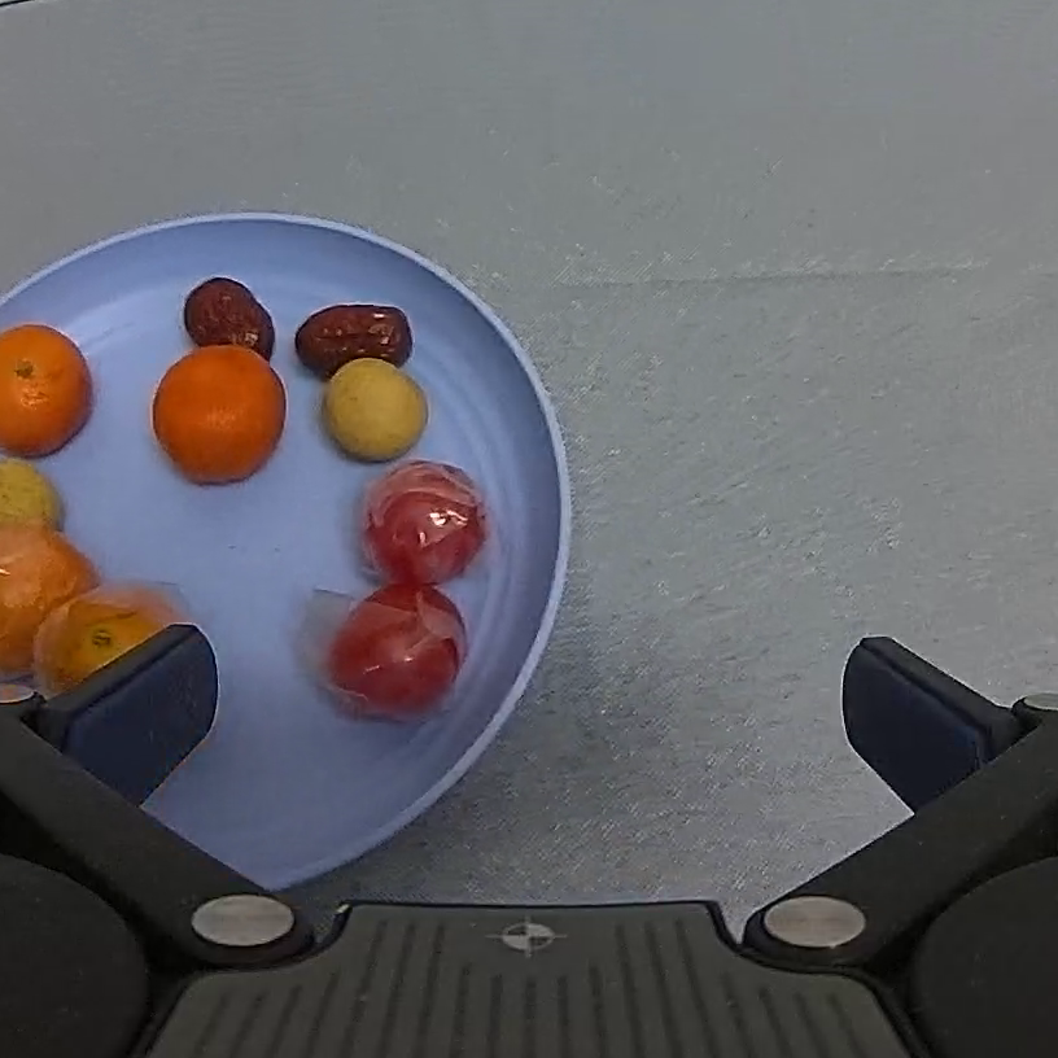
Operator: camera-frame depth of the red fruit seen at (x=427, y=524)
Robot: 22.5 cm
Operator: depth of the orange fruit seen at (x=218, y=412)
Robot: 24.5 cm
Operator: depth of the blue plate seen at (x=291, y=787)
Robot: 21.3 cm
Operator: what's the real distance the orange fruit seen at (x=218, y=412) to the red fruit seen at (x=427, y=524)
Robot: 6.6 cm
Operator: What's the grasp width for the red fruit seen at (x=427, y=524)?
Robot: 2.9 cm
